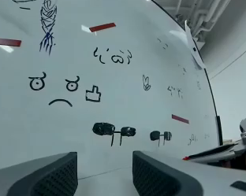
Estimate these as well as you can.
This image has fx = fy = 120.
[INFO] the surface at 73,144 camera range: 0.13 m.
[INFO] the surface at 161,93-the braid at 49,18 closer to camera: The braid at 49,18.
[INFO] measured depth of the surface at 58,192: 0.06 m.
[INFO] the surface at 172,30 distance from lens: 0.52 m.
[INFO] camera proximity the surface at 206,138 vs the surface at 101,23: The surface at 101,23.
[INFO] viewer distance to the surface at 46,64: 0.13 m.
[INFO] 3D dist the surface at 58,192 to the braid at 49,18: 0.23 m.
